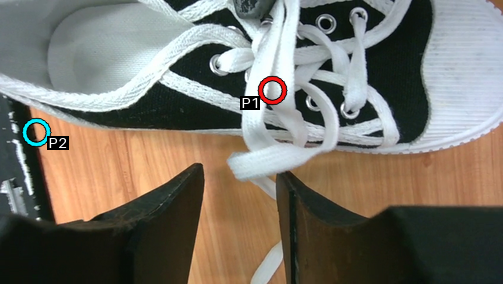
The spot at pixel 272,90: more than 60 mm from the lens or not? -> Yes.
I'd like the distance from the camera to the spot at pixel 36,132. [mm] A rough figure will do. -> 185 mm.
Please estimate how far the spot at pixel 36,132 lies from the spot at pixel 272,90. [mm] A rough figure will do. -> 193 mm.
